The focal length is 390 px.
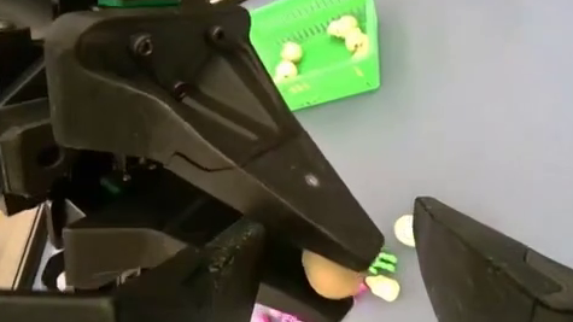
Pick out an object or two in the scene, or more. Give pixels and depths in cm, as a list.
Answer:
- round cream trinket (327,276): 8.9 cm

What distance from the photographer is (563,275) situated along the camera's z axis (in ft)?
0.21

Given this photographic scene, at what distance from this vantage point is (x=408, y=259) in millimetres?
272

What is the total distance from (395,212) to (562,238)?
10.5 cm

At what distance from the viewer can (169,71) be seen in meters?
0.10

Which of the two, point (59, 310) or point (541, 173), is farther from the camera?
point (541, 173)

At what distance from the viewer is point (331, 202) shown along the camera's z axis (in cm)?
8.7

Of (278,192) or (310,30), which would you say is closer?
(278,192)

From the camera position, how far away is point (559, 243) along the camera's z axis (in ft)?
0.75

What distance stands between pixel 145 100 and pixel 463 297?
77mm

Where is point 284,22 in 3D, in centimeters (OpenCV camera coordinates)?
(-0.3, -14.7, 41.1)

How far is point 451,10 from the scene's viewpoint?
1.119 ft

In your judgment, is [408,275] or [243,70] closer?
[243,70]

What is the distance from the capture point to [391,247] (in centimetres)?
28.2

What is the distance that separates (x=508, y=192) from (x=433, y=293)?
20.0 centimetres

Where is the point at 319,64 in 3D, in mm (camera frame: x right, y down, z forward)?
(33, -99, 398)

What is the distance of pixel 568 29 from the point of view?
0.28 meters
